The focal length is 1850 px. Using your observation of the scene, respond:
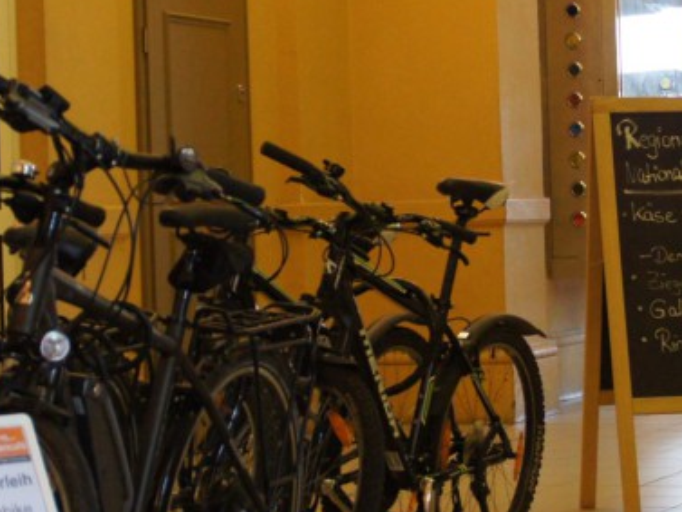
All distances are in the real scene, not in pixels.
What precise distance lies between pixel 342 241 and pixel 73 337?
3.76 ft

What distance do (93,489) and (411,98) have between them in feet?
18.5

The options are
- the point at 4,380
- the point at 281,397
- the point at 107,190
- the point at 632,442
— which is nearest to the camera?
the point at 4,380

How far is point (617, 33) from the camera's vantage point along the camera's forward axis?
8.88m

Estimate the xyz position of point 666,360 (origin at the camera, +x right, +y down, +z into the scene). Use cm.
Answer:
(92, 30, 521)

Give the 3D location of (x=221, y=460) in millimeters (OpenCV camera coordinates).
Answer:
(-211, 361, 3285)

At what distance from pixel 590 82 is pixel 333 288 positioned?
5.06 m

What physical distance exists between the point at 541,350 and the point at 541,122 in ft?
3.71

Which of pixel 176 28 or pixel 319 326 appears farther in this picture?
pixel 176 28

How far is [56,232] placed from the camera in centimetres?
274

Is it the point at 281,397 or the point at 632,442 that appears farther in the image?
the point at 632,442

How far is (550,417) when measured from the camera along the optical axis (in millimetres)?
8227

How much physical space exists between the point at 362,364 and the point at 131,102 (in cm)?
321

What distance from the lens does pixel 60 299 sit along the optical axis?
9.43 ft

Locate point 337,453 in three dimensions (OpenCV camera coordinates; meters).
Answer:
(-0.01, 0.41, 3.86)

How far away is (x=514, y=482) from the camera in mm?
4815

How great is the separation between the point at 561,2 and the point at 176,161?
599cm

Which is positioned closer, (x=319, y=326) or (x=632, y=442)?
(x=319, y=326)

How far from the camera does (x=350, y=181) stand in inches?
325

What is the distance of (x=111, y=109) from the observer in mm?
6553

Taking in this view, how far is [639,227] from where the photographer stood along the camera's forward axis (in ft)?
17.3

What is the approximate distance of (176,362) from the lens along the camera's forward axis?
3.06 metres

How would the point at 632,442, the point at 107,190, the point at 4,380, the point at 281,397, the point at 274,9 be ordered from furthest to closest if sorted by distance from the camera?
1. the point at 274,9
2. the point at 107,190
3. the point at 632,442
4. the point at 281,397
5. the point at 4,380
